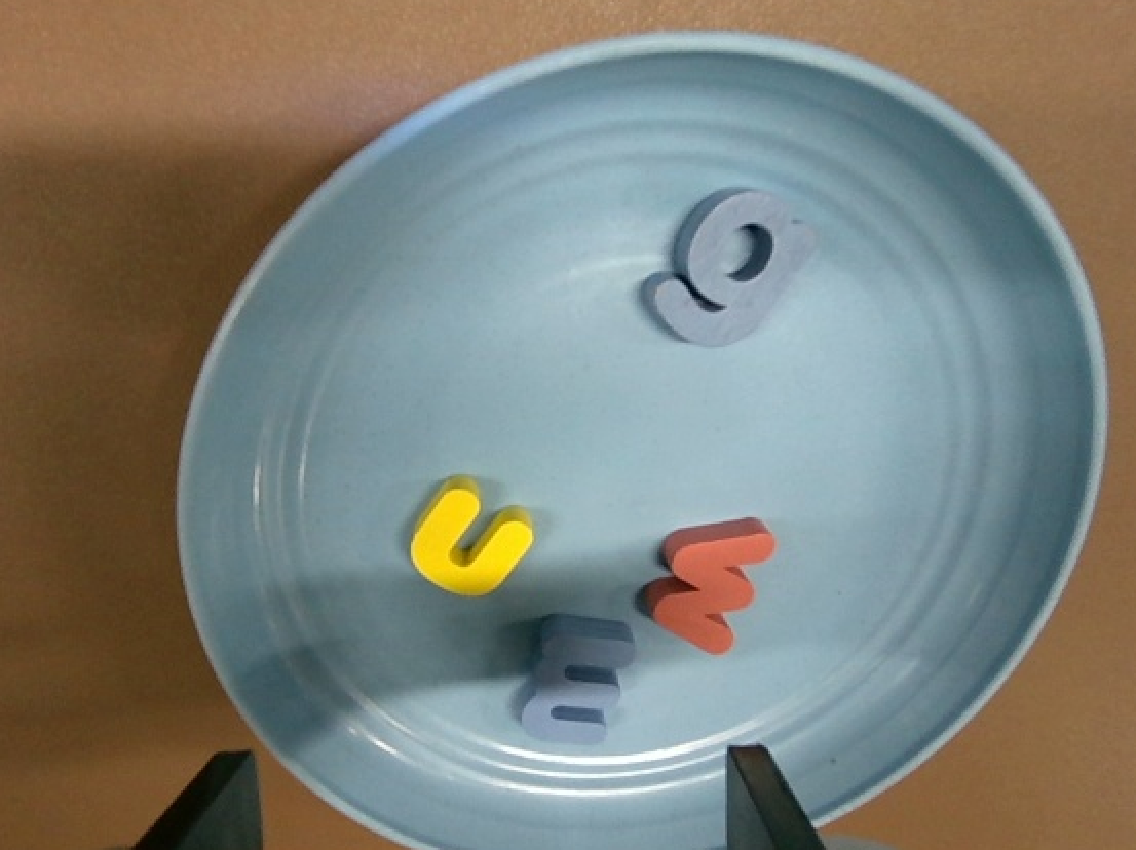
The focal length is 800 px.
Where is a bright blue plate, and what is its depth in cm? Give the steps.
Pixel: (296, 413)
Opposite edges: (242, 716), (1040, 198)
Size in pixels = √((1040 − 242)² + (716 − 198)²) = 951 px
Actual size ≈ 19.1 cm
Distance from the camera = focal length × actual size / size in pixels = 800 × 19.1 / 951 = 16.1 cm
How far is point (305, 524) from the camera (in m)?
0.176
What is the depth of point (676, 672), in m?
0.209
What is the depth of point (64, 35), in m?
0.140
